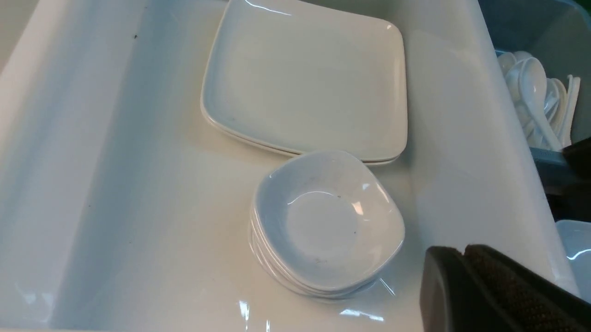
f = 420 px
I want to know how far pixel 148,257 is from the camera. Tell me briefly.
Close to 37.2 cm.
I'm trying to figure out if pixel 562,320 or pixel 543,75 is closer to the camera. Which? Tell me briefly.
Pixel 562,320, by the look of it.
Check whether the distance from the camera to pixel 48,14 exceeds 70 cm. (Y/N)
N.
How far back from the lens is pixel 280,67? Tell me briefly.
Somewhere near 49.8 cm.
depth from camera for pixel 256,39
Tell me briefly.
Maybe 51.1 cm.
